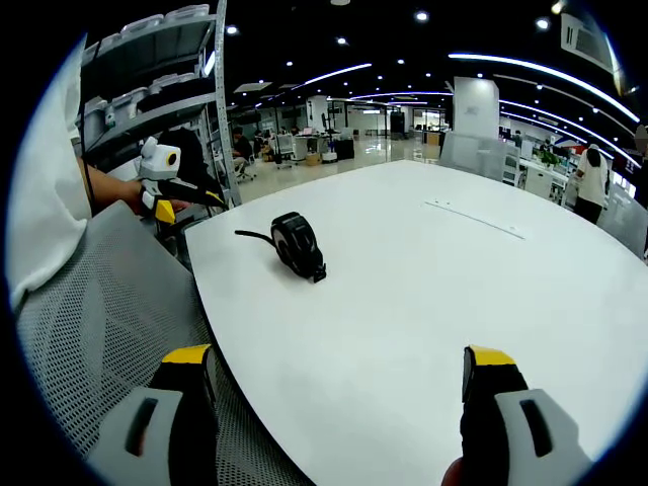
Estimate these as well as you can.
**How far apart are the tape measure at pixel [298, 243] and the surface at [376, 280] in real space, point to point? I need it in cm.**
12.5

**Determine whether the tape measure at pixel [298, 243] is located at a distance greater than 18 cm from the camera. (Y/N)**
Y

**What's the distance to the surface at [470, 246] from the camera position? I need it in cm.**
36.2

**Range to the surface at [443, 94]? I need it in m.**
4.413

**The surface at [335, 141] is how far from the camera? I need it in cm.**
470.0

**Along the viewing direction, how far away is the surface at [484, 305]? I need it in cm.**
24.0

